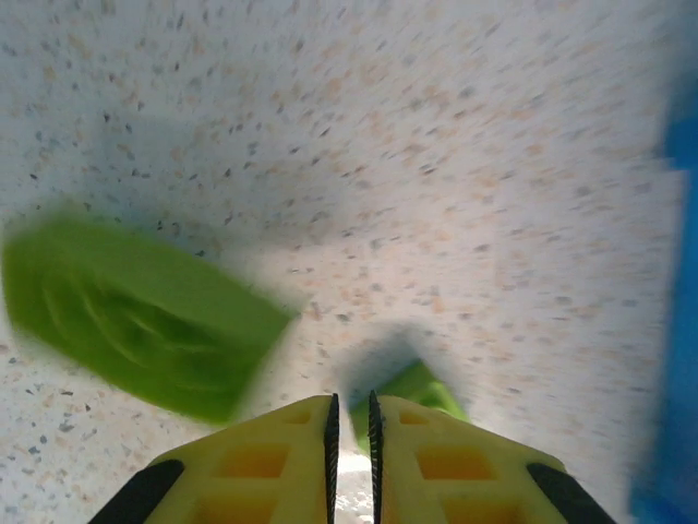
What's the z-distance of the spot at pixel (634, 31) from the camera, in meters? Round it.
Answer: Its depth is about 0.14 m.
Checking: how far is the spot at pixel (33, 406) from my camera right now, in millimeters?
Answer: It's about 131 mm away.
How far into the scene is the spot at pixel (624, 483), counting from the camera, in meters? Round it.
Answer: 0.16 m.
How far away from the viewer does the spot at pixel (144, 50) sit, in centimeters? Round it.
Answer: About 12 cm.
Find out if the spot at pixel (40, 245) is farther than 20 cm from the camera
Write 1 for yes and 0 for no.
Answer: 0
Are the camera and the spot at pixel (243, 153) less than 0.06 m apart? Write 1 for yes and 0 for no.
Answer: 0
